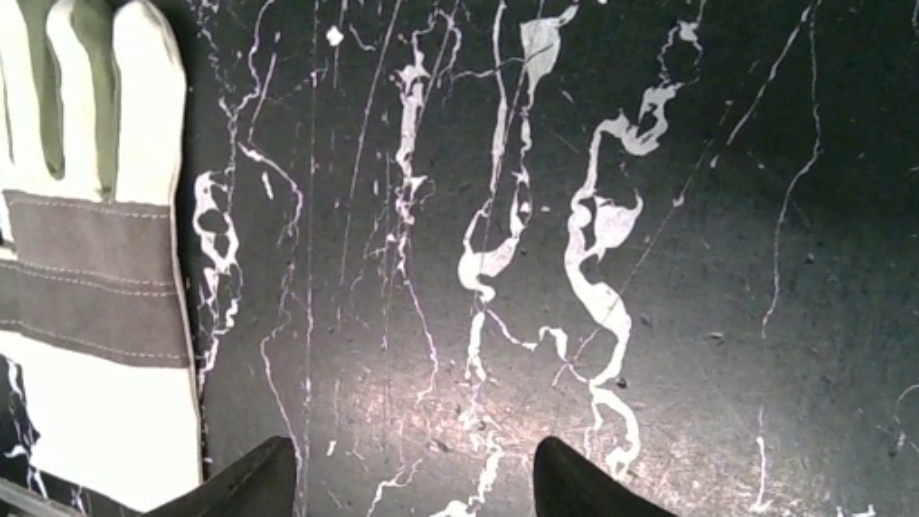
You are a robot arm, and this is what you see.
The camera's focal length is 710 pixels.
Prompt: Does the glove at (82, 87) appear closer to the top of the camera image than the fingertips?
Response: Yes

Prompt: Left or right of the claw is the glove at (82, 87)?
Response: Left

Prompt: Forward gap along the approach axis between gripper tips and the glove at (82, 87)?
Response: 208 millimeters

